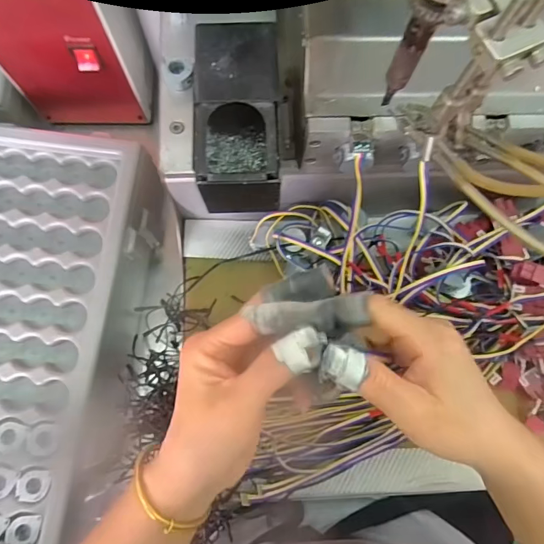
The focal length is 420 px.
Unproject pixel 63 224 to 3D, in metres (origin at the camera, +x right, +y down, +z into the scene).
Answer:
(-0.202, -0.046, 0.406)

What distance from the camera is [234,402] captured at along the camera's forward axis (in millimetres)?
212

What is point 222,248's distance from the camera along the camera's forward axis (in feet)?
1.384

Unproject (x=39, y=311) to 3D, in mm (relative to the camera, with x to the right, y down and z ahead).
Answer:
(-222, 38, 398)

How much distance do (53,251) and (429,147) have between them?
1.188 ft

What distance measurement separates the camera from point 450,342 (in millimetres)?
222

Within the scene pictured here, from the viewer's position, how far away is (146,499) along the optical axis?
9.05 inches

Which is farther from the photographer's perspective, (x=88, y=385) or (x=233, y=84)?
(x=88, y=385)

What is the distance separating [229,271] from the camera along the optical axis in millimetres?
436

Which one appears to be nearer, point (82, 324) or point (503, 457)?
point (503, 457)

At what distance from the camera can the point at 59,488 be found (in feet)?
1.140

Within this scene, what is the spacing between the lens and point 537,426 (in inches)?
15.07

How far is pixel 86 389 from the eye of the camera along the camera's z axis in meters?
0.368

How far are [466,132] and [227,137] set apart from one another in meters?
0.184

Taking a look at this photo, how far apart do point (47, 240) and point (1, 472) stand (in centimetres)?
21.0

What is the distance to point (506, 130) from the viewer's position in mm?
277

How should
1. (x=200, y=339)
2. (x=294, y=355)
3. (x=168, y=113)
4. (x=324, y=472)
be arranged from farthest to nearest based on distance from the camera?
1. (x=324, y=472)
2. (x=168, y=113)
3. (x=200, y=339)
4. (x=294, y=355)

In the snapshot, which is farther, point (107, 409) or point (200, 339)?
point (107, 409)

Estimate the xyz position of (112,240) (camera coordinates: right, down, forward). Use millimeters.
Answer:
(-151, -29, 395)

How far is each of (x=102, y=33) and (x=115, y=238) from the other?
180 mm

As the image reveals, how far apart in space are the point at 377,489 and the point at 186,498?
0.235 m

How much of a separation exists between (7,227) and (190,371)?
313 millimetres

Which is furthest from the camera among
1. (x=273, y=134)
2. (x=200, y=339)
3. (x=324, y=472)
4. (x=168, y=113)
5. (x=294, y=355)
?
(x=324, y=472)
